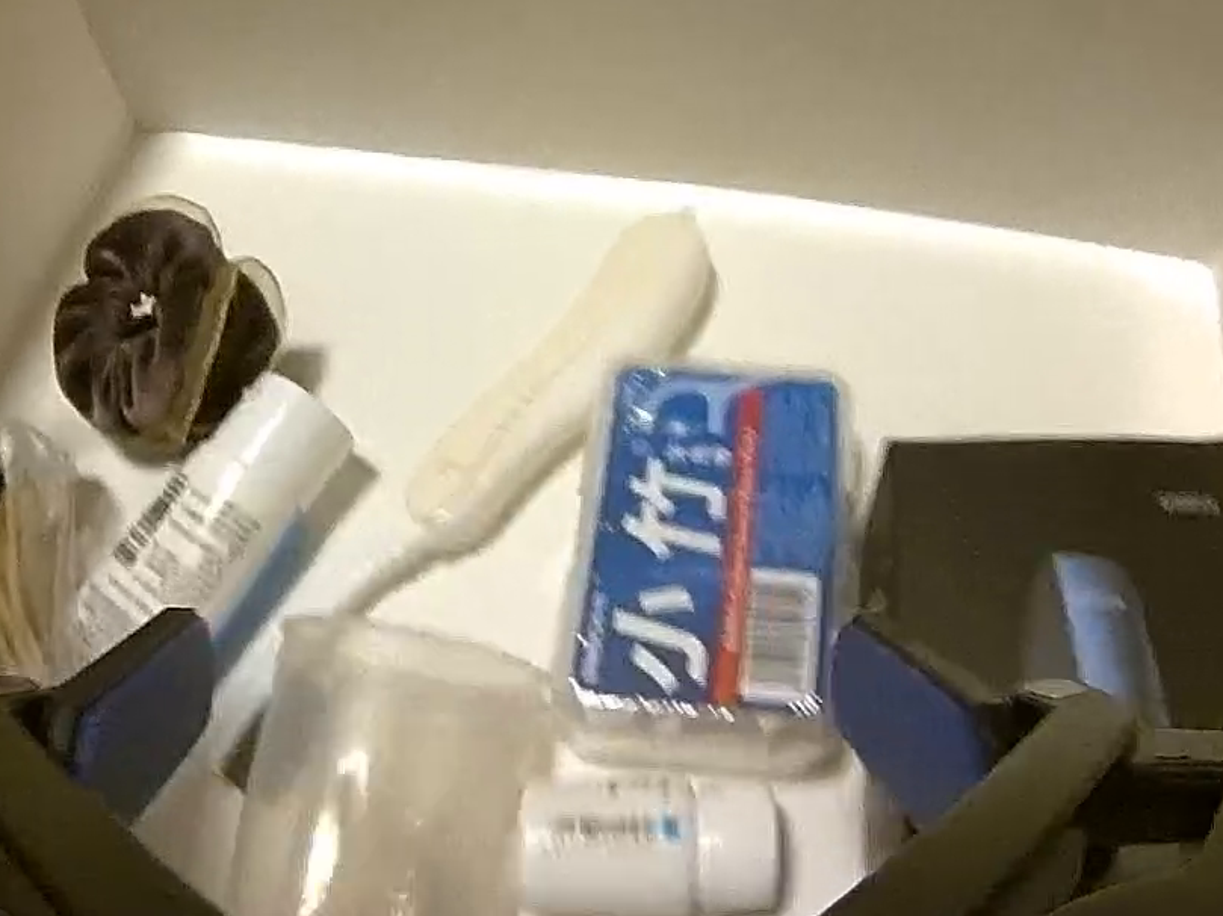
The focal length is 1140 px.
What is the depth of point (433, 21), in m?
0.278
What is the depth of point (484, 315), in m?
0.289
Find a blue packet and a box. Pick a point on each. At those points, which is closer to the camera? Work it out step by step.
Blue packet: pixel (715, 487), depth ≈ 22.0 cm
Box: pixel (1101, 563), depth ≈ 18.3 cm
Depths: 18.3 < 22.0
Closer: box
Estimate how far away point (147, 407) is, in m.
0.243
